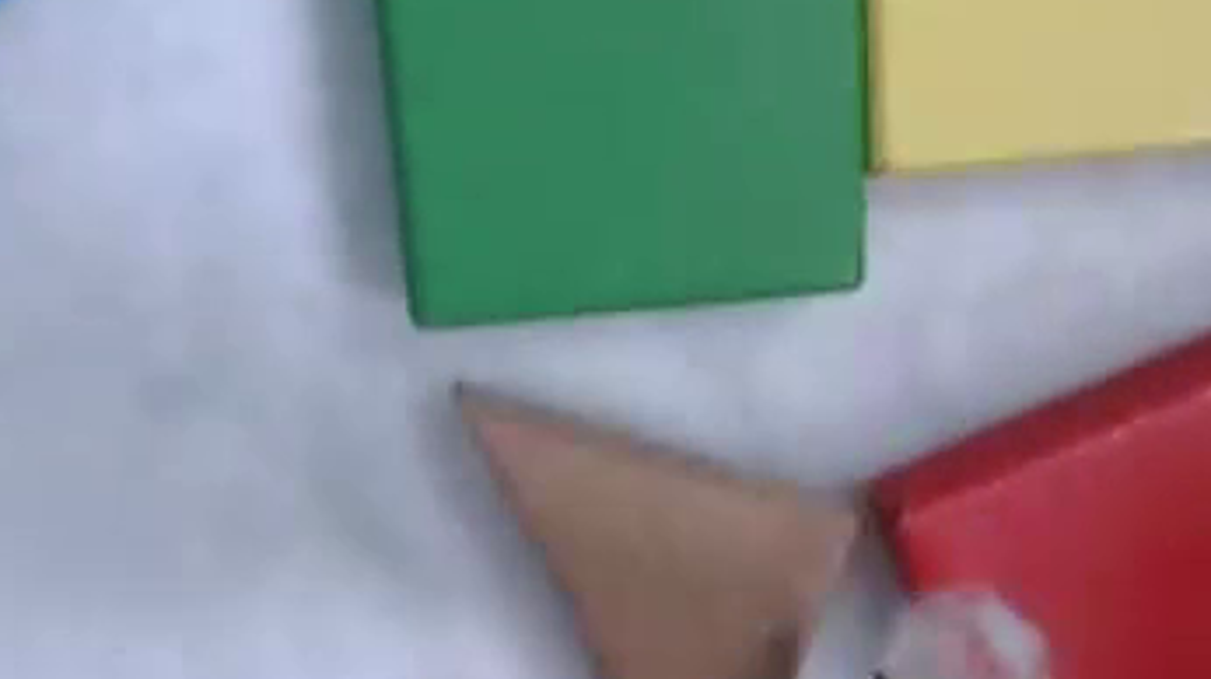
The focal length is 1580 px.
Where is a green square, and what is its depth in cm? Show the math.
Location: (621, 8)
Edges: (390, 90), (864, 47)
Size in pixels = √((864 − 390)² + (90 − 47)²) = 476 px
Physical size ≈ 3.5 cm
Distance = focal length × physical size / size in pixels = 1580 × 3.5 / 476 = 11.6 cm
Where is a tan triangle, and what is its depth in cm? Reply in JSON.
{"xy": [691, 565], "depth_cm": 13.0}
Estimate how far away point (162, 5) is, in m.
0.124
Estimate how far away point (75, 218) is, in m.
0.129
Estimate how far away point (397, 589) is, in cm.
13.8
